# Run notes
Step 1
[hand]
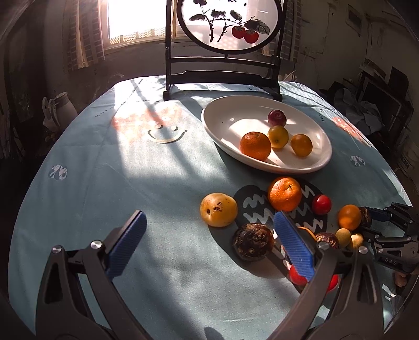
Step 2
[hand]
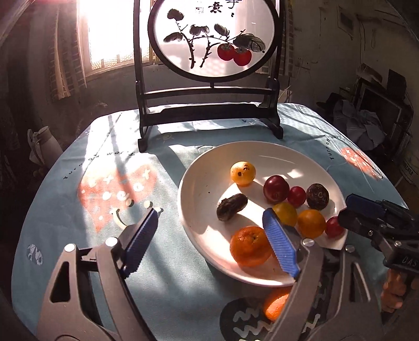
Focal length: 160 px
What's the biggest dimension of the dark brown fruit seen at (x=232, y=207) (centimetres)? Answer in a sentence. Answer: I'd guess 4.4 cm.
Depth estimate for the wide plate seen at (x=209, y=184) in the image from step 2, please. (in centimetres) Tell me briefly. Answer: Somewhere near 25.2 cm.
